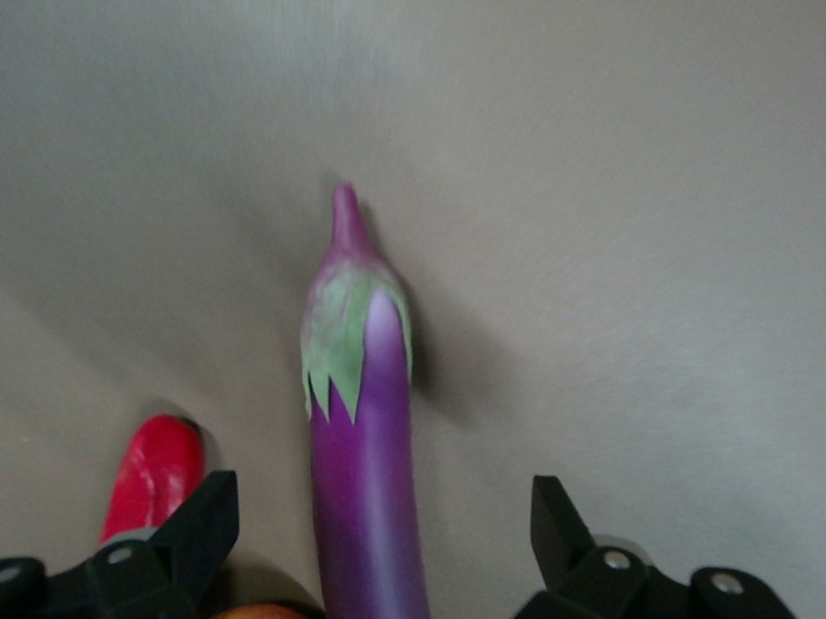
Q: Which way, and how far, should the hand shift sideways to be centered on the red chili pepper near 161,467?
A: 8.6 cm left.
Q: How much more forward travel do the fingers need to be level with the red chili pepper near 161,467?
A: Approximately 2.3 cm.
